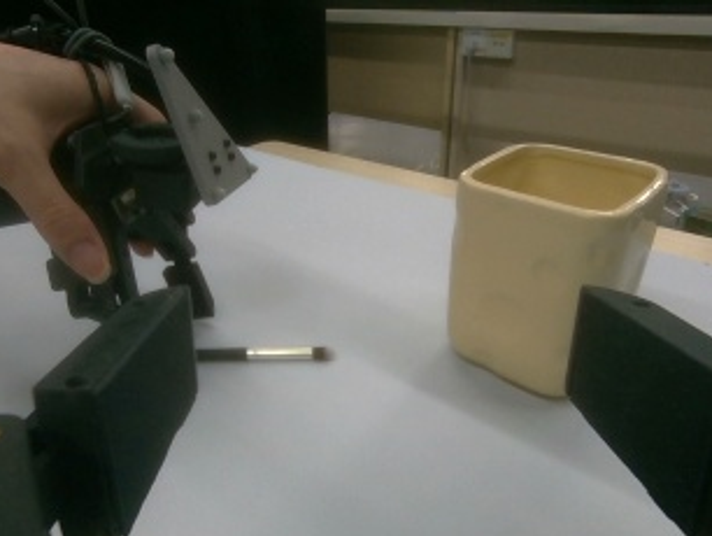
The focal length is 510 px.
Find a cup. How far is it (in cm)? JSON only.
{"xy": [550, 259], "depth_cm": 23.1}
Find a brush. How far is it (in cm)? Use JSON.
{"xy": [264, 350], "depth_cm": 31.9}
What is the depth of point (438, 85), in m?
1.691
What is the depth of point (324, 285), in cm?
38.2
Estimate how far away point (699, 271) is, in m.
0.376
